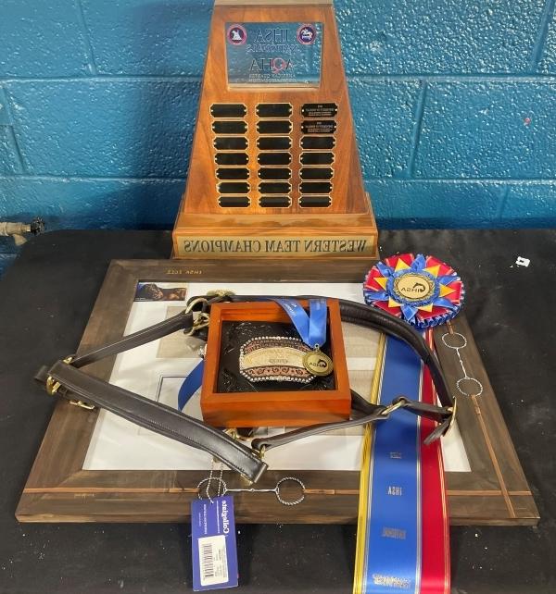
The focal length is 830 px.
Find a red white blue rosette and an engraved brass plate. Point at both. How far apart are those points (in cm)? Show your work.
Red white blue rosette: at (415, 289), depth ≈ 131.8 cm
Engraved brass plate: at (273, 244), depth ≈ 141.5 cm
Difference in the image plane ≈ 23.9 cm
Depth difference = 141.5 - 131.8 = 9.7 cm
Distance = sqrt(difference in the image plane^2 + depth difference^2) = sqrt(23.9^2 + 9.7^2) = 25.8 cm
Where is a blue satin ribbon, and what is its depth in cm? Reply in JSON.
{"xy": [394, 485], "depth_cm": 106.1}
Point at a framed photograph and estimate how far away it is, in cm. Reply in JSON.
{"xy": [323, 463], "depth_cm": 108.9}
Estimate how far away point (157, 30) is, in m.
1.41
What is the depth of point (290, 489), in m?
1.06
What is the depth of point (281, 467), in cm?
108.9
